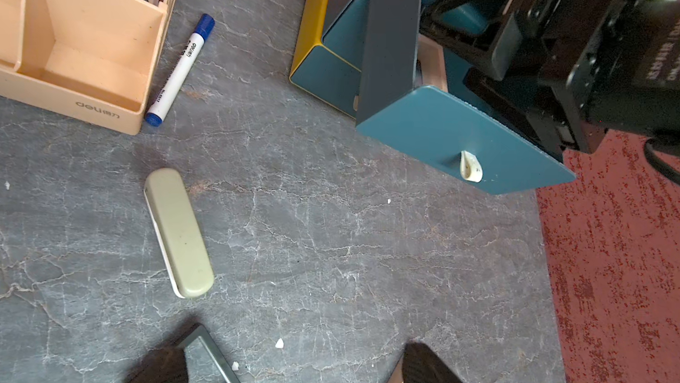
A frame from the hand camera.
The black box @ (227, 374): lateral and vertical shift needed to align the TCP?
5.9 centimeters to the left, then 16.5 centimeters down.
How much reach is still needed along the approach axis to get level with the black box @ (227, 374)?
10.4 centimeters.
What distance is the grey-green eraser-like block @ (178, 231) from the robot's fingertips?
18.4 centimeters.
